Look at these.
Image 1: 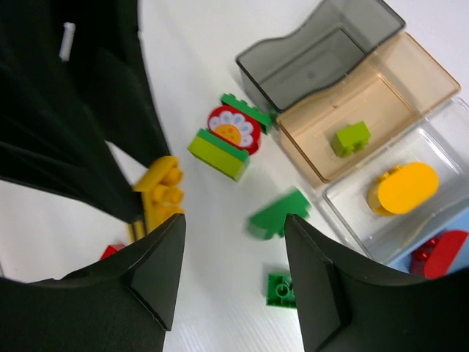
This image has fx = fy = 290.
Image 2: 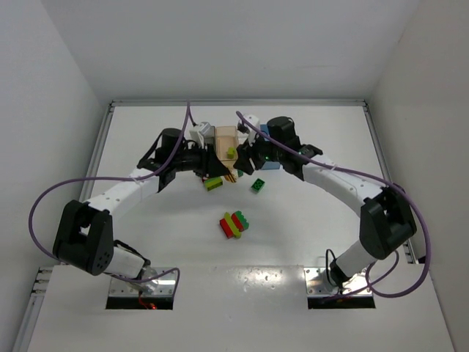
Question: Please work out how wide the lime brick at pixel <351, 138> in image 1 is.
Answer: 4.4cm

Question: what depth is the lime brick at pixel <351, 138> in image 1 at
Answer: 30.0cm

